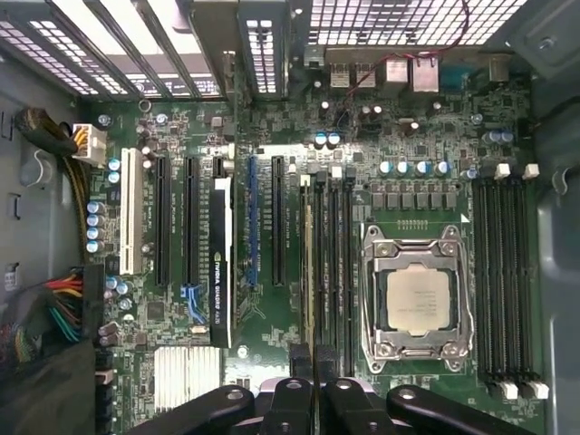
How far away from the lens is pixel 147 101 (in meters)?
0.257

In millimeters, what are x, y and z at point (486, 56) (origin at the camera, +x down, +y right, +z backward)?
(-110, 130, -234)

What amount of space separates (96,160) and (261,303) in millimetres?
150

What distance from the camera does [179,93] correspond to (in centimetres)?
24.8

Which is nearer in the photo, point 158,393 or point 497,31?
point 497,31

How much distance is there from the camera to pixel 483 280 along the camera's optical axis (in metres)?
0.251

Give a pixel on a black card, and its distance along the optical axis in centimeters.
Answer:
[222, 263], 18.4 centimeters

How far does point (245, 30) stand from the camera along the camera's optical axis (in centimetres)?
17.1

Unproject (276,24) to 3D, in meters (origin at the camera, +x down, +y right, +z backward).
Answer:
(-0.093, -0.005, -0.168)

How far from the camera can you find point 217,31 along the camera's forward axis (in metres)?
0.173

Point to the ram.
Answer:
[309, 271]

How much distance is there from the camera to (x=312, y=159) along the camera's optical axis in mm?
257

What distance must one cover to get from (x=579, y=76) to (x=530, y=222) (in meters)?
0.097

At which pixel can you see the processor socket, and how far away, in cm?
(420,299), 24.5 cm

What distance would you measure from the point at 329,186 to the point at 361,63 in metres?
0.085

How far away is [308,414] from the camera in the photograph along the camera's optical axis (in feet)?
0.314

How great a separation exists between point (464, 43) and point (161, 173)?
0.700 ft

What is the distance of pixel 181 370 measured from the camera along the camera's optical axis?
0.239 m

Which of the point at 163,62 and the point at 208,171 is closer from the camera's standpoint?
the point at 163,62
